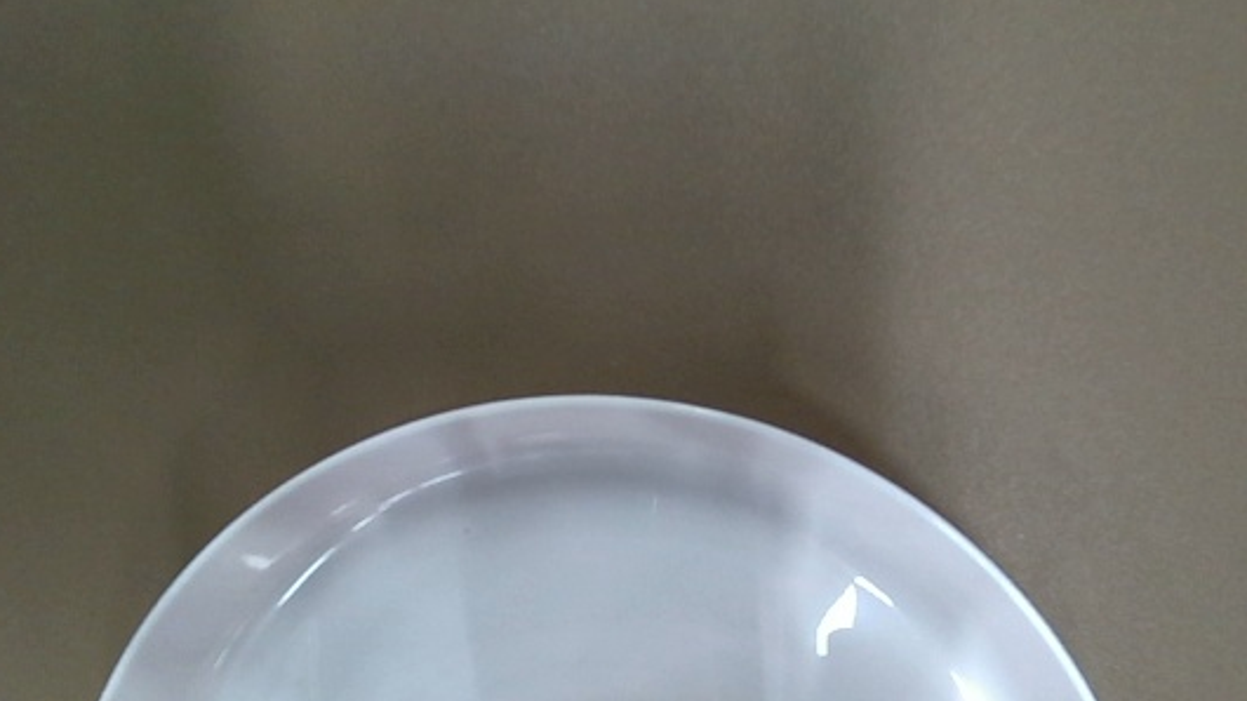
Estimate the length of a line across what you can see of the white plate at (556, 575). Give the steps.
Actual size ≈ 16.4 cm
Edges: (105, 694), (1086, 687)
Size in the image = √((1086 - 105)² + (694 - 687)²) = 981 px
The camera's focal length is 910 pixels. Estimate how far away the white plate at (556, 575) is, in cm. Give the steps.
Depth = focal length · actual size / size in the image = 910 · 16.4 / 981 = 15.2 cm
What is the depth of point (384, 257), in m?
0.163
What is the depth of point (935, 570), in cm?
15.2
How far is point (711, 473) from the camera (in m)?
0.154
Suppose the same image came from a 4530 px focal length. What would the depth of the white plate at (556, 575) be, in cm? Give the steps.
Depth = focal length · actual size / size in the image = 4530 · 16.4 / 981 = 75.7 cm
